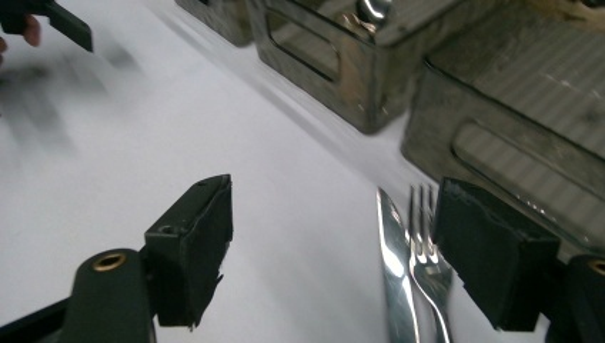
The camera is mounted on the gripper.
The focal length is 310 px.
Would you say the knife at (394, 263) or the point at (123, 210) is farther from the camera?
the point at (123, 210)
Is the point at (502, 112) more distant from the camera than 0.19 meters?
nope
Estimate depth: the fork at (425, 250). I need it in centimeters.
approximately 18.1 centimeters
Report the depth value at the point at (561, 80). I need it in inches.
approximately 9.9 inches
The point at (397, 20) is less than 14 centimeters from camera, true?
nope
